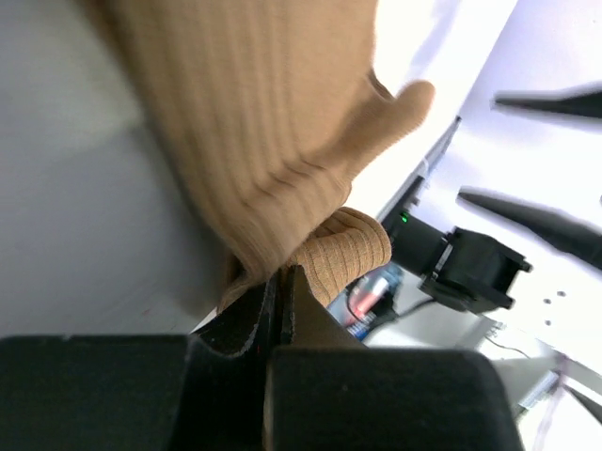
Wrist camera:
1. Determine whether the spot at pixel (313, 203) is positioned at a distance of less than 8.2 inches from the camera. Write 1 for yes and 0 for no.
1
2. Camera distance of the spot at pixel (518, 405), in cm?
63 centimetres
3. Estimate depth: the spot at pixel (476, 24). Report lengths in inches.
12 inches
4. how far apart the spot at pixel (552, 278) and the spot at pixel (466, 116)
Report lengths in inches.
13 inches
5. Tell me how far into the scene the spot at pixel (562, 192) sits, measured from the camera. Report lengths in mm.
591 millimetres
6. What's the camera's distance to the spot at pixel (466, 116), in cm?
61 centimetres
